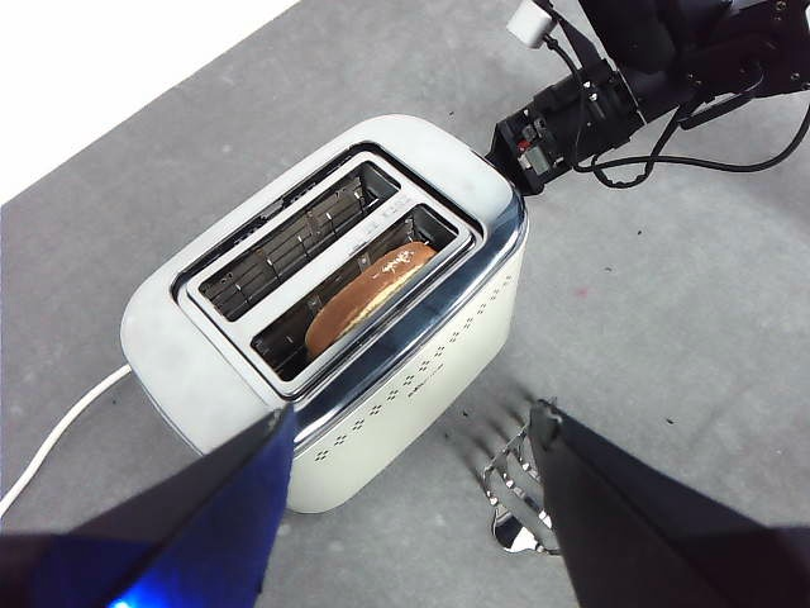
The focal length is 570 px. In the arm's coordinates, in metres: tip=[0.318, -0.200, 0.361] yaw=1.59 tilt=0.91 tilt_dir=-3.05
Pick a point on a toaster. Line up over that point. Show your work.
Toaster: at (215, 326)
Where the gripper would land: (463, 584)
Gap right in the image ≈ -0.134 m
Gap up in the image ≈ 0.122 m
Image right, in the arm's axes = (cos(yaw), sin(yaw)) = (cos(1.59), sin(1.59)) = (-0.019, 1.000)
Image up, in the arm's axes = (-sin(yaw), cos(yaw)) = (-1.000, -0.019)
Move = gap right · image right + gap up · image up = -0.134 · (-0.019, 1.000) + 0.122 · (-1.000, -0.019) = (-0.119, -0.136) m
Goal = tip + move = (0.318, -0.200) + (-0.119, -0.136) = (0.199, -0.336) m
Length of the move = √((-0.119)² + (-0.136)²) = 0.181 m
Lined up already (within 0.02 m)? 0.181 ≥ 0.02, so no
